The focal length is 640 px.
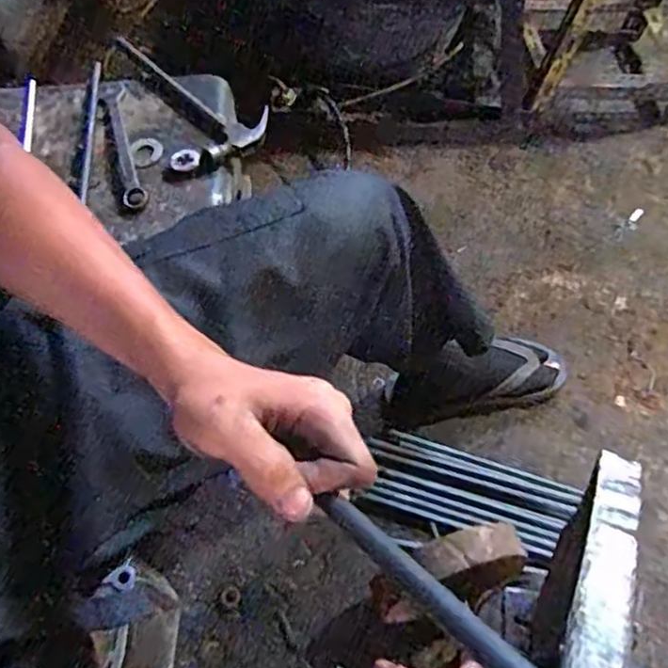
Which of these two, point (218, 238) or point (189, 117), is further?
point (189, 117)

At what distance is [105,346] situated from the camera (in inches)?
15.49

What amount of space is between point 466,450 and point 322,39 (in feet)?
4.259

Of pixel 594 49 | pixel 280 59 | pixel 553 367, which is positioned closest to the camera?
pixel 553 367

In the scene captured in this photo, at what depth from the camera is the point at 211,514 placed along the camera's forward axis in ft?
2.906

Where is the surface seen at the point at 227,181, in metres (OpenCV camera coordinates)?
(-0.123, -0.177, 0.719)

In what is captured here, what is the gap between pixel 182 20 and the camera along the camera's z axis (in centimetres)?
176.8

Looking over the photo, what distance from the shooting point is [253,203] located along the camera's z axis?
0.534 meters

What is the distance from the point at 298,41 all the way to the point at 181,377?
166.9 cm

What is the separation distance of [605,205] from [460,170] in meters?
0.272

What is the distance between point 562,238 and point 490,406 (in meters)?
0.385

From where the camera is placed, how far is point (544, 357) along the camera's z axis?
983 mm

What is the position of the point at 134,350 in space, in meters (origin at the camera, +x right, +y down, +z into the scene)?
(-0.120, 0.009, 0.376)

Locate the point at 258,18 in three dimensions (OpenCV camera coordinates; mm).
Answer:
(-222, -923, 1800)

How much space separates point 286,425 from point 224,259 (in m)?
0.226

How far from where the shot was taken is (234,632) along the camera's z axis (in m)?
0.822

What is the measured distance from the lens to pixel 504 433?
96.5 centimetres

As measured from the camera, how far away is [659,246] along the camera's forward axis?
116.7cm

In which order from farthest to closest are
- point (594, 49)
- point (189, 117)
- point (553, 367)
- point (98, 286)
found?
point (594, 49) → point (553, 367) → point (189, 117) → point (98, 286)

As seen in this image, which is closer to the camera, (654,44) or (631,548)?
(631,548)

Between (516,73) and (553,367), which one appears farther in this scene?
(516,73)

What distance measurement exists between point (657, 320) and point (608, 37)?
768 millimetres

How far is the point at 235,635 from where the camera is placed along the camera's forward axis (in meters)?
0.820
